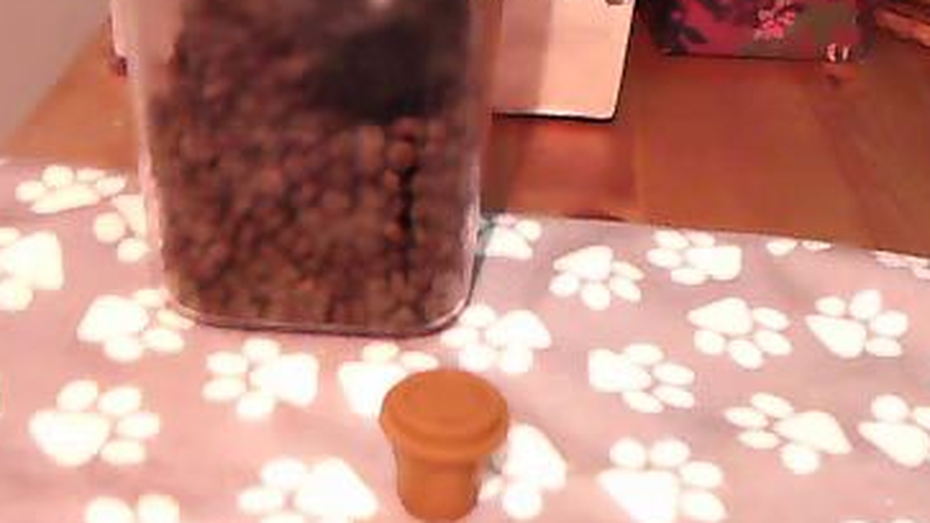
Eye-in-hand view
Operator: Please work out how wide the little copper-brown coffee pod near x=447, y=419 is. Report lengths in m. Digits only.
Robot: 0.03
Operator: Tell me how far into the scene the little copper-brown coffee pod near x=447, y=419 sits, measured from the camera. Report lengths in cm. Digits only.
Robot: 27
